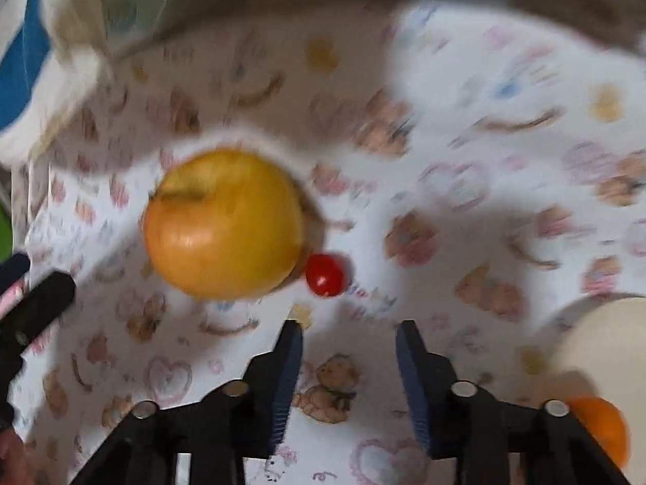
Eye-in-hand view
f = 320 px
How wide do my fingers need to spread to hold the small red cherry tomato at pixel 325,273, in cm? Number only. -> 2.3
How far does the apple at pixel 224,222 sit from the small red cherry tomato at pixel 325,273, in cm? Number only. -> 6.5
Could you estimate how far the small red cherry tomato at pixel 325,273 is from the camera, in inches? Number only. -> 6.9
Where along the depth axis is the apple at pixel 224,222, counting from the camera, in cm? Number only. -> 13.4
